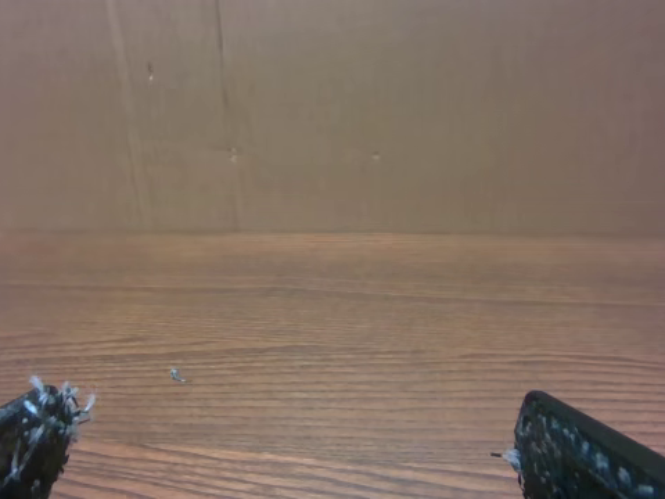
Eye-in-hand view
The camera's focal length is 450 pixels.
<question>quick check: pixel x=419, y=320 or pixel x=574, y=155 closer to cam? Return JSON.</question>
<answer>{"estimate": "pixel x=419, y=320"}</answer>
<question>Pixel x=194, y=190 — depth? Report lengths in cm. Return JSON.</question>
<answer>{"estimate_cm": 63.0}</answer>
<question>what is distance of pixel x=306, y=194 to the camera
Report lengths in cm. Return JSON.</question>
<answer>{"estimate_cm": 62.4}</answer>
